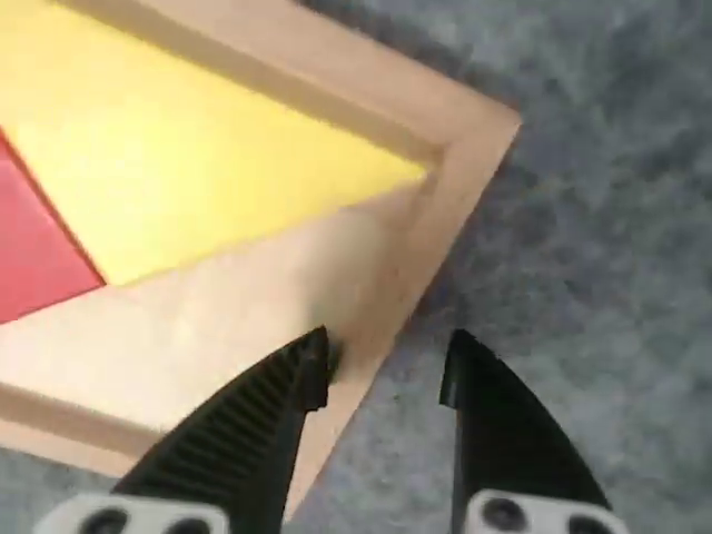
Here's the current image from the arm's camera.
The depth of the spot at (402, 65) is 3 inches.
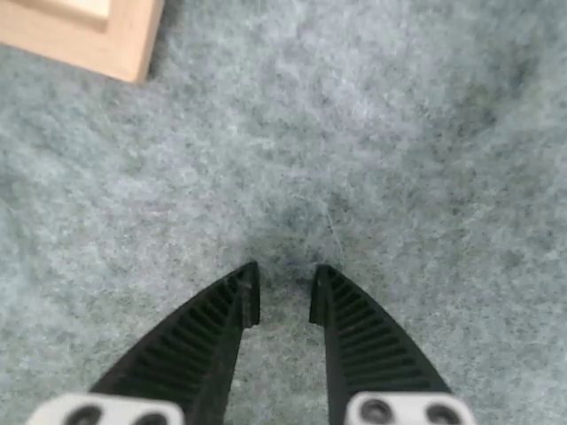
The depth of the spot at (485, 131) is 4 inches.
